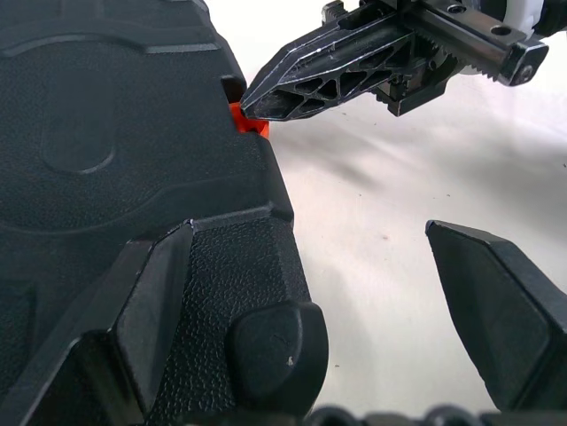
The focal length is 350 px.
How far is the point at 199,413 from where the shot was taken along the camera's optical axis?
75 mm

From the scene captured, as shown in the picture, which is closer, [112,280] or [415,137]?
[112,280]

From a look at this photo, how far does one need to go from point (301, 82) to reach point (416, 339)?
0.110 metres

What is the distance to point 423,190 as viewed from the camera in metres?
0.193

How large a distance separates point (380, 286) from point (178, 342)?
9.8 cm

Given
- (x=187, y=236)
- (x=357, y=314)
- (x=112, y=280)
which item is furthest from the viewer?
(x=357, y=314)

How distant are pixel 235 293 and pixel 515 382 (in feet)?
0.208

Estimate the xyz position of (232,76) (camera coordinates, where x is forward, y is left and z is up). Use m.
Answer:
(0.138, 0.020, 0.054)

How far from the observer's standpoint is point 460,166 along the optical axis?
0.689 ft

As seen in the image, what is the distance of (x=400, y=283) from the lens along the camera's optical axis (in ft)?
0.512

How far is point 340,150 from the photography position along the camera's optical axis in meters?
0.202

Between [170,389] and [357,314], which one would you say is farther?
[357,314]

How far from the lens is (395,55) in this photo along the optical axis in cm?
13.7

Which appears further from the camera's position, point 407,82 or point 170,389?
point 407,82

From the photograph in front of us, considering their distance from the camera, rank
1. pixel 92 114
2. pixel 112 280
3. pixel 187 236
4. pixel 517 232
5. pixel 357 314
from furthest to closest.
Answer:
pixel 517 232, pixel 357 314, pixel 92 114, pixel 187 236, pixel 112 280

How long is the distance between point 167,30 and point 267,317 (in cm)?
13.2

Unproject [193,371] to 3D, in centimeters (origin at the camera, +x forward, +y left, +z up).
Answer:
(8.1, 2.1, -3.7)

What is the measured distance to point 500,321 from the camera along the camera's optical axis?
7.0 cm

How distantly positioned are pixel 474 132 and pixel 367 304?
0.510ft

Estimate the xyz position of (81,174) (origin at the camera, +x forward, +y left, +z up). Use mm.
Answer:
(105, 61, 12)

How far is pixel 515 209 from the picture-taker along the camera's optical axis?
0.195 meters

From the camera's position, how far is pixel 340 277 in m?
0.154

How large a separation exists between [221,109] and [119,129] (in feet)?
0.116
